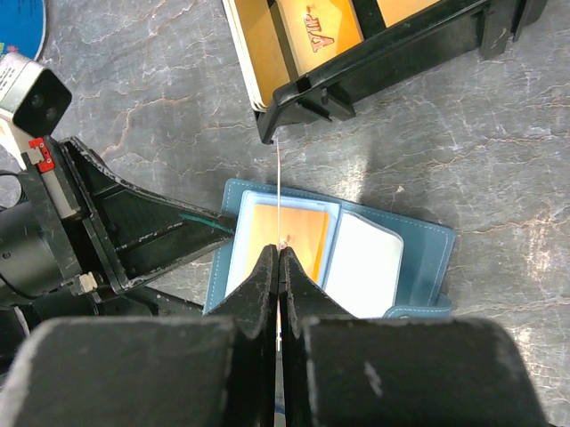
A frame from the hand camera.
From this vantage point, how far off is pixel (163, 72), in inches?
~12.6 inches

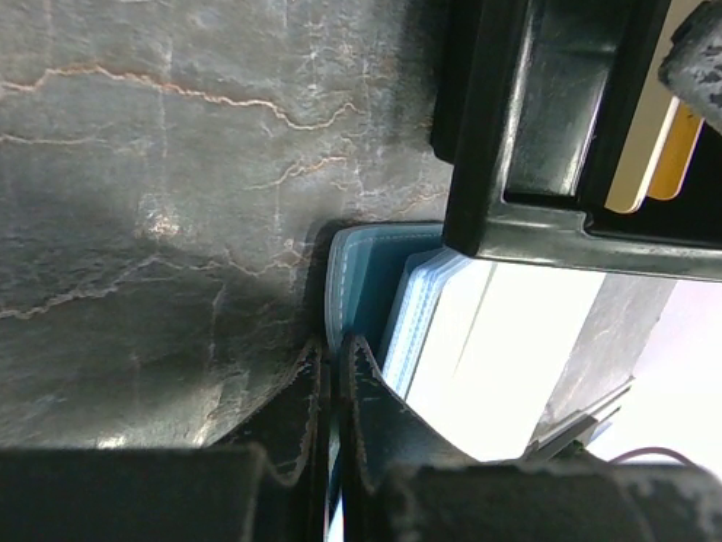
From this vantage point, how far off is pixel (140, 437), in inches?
~4.6 inches

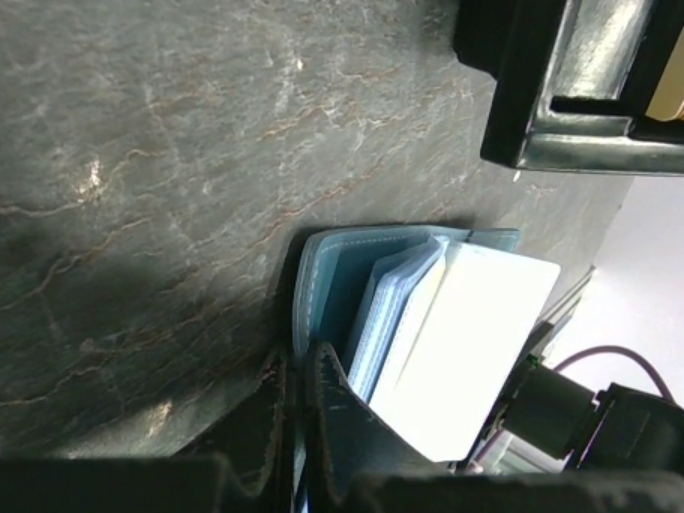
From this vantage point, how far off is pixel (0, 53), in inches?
~2.5 inches

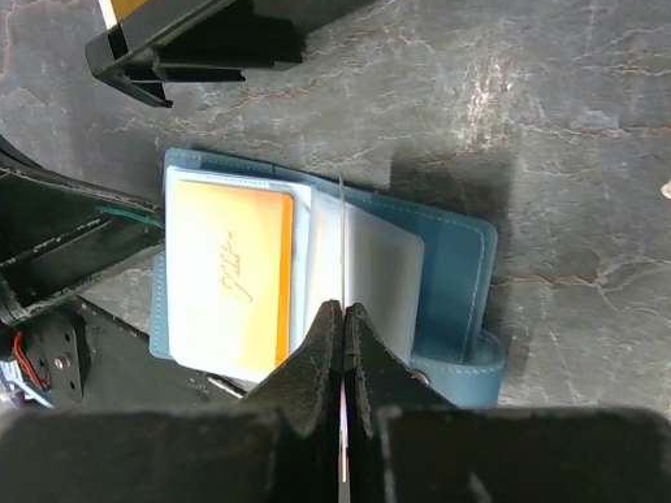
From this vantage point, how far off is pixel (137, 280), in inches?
~12.0 inches

